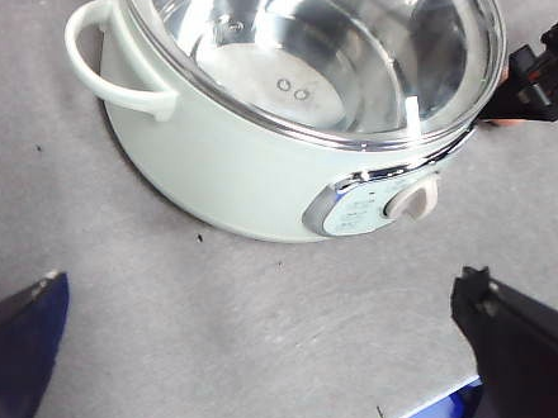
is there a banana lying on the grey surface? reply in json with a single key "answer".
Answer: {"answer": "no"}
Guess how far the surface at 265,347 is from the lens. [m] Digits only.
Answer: 0.370
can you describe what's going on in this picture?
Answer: a pale green electric cooker with a clear lid sits on a grey surface, with a control knob on its front and a loop handle on its side. dark gripper fingers poke in at the lower left and right edges, and there's another dark object partly visible behind the cooker on the right.
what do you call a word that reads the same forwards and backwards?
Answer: it's called a palindrome, like "level".
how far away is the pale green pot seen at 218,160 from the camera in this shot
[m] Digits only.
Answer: 0.307
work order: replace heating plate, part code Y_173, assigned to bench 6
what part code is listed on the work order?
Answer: it's Y_173
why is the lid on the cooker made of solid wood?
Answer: it isn't wood, the lid is clear and see-through with a shiny metal rim.
